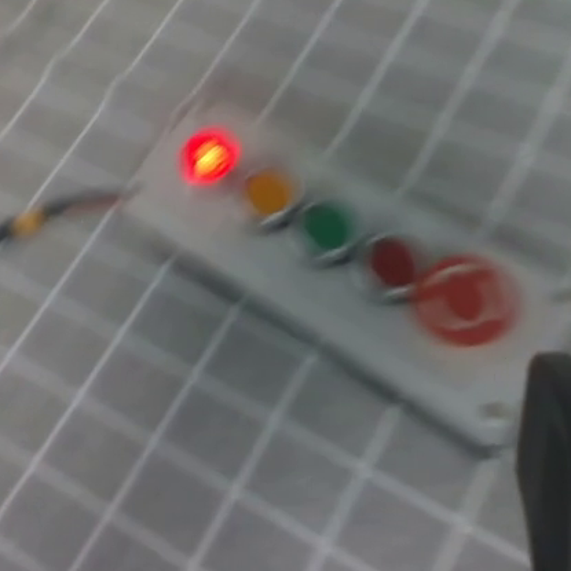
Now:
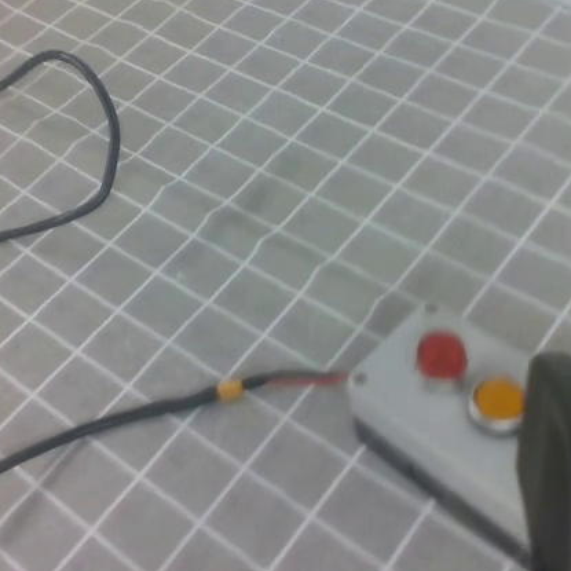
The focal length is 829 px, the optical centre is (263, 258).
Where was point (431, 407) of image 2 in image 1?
[205, 209]
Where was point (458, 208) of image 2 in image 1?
[254, 1]
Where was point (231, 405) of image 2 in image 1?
[34, 235]
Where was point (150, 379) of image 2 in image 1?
out of view
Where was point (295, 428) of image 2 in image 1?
[97, 252]
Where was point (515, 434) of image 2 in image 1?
[285, 222]
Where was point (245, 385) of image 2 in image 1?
[47, 214]
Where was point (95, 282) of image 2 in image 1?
out of view
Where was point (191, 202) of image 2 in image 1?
out of view
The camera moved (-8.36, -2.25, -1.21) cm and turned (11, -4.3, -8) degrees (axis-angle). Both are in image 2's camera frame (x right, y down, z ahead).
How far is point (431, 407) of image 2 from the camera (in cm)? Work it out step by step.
In image 1: (205, 209)
Lens distortion: small
Corrected for the turn = (205, 209) rotated by (-11, 4.3, 8) degrees = (263, 365)
Shift in x = 263 - 431 = -168 px
Pixels from centre = 263 - 263 = 0 px
Depth = (focal length * move right - pixels from centre * move ahead) / shift = (829 * (-8.36) - 0 * (-1.21)) / (-168) = (-6930.44 - 0) / (-168) = -6930.44 / (-168) = 41.3 cm
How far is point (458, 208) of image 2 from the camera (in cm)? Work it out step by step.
In image 1: (254, 1)
Lens distortion: small
Corrected for the turn = (254, 1) rotated by (-11, 4.3, 8) degrees = (339, 172)
Shift in x = 339 - 458 = -119 px
Pixels from centre = 339 - 263 = 76 px
Depth = (focal length * move right - pixels from centre * move ahead) / shift = (829 * (-8.36) - 76 * (-1.21)) / (-119) = (-6930.44 - (-91.96)) / (-119) = -6838.48 / (-119) = 57.5 cm
